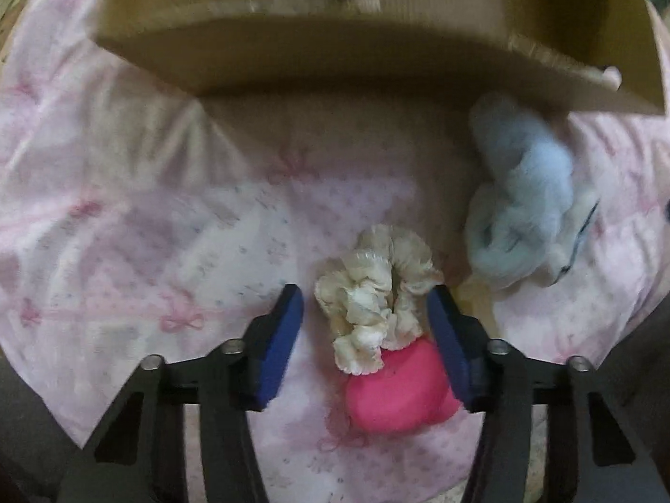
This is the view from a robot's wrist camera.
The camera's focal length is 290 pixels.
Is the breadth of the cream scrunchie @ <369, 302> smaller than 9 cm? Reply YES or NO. YES
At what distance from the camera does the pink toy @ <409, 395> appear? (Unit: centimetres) 9.2 cm
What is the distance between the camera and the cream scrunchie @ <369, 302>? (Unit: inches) 4.1 in
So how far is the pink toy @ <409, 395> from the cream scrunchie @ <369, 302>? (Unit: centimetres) 3.9 cm
